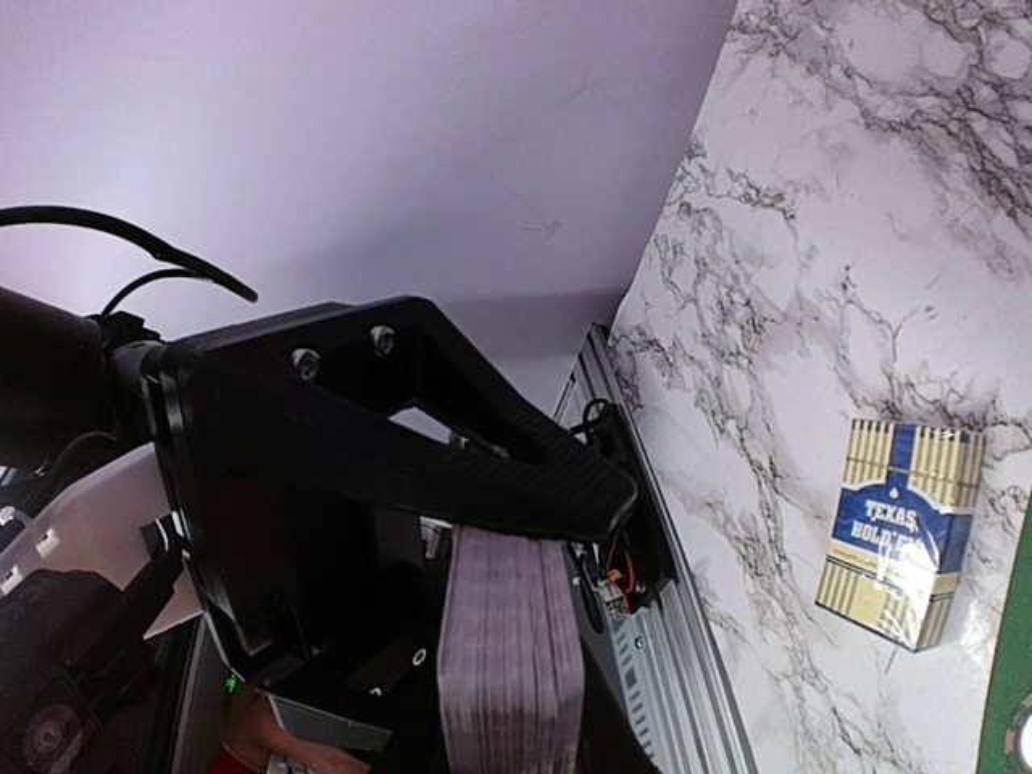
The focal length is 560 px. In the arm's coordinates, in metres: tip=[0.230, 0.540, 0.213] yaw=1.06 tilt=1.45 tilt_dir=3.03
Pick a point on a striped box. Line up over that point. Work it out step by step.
Striped box: at (911, 482)
Going straight down, the gripper lands at: (1004, 612)
Offset right in the picture ~ -0.010 m
Offset up in the picture ~ 0.064 m
Picture right, in the arm's axes = (cos(yaw), sin(yaw)) = (cos(1.06), sin(1.06)) = (0.489, 0.872)
Picture up, in the arm's axes = (-sin(yaw), cos(yaw)) = (-0.872, 0.489)
Move = offset right * picture right + offset up * picture up = -0.010 * (0.489, 0.872) + 0.064 * (-0.872, 0.489) = (-0.061, 0.023) m
Target = tip + move = (0.230, 0.540) + (-0.061, 0.023) = (0.169, 0.563) m
Length of the move = sqrt((-0.061)**2 + 0.023**2) = 0.065 m
Lined up to begin with (within 0.02 m)? 0.065 >= 0.02, so no
